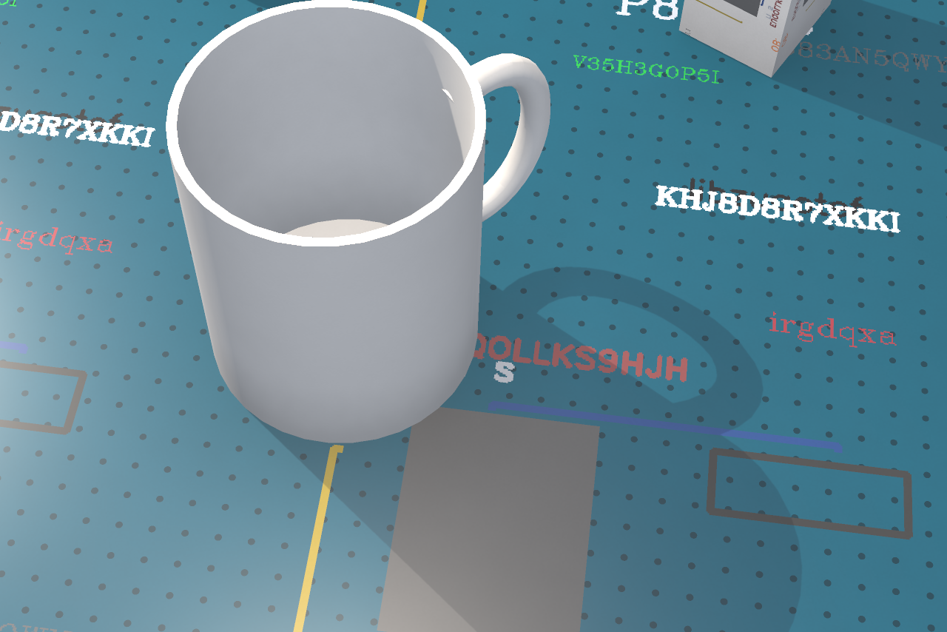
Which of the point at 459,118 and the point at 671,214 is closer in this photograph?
the point at 459,118

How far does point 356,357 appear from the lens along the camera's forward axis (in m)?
0.483

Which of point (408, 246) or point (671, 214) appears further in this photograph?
point (671, 214)

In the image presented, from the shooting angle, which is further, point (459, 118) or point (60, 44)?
point (60, 44)

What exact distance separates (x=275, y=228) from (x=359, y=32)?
0.097 metres

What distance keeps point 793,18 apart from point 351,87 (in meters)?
0.182

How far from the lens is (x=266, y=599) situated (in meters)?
0.497

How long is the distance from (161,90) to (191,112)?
0.140 m

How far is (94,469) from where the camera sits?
52.0 centimetres

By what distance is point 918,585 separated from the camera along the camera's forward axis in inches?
19.83

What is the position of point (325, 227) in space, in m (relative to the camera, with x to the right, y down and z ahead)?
(-0.052, -0.031, 0.569)

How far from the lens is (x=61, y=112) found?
600 mm

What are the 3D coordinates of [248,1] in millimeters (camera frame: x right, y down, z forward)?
(-88, -123, 632)

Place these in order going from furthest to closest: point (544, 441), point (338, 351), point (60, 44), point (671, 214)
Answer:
point (60, 44)
point (671, 214)
point (544, 441)
point (338, 351)

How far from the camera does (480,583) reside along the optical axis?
19.74 inches

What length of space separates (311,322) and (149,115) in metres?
0.171

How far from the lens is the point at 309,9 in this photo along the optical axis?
481 mm

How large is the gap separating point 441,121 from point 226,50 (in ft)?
0.230

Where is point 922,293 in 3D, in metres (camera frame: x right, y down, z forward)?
(0.157, -0.008, 0.563)

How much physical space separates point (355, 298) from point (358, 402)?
0.059 metres

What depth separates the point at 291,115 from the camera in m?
0.519

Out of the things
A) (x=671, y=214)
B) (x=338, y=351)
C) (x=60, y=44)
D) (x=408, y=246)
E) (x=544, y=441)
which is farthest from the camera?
(x=60, y=44)

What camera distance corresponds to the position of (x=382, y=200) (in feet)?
1.834
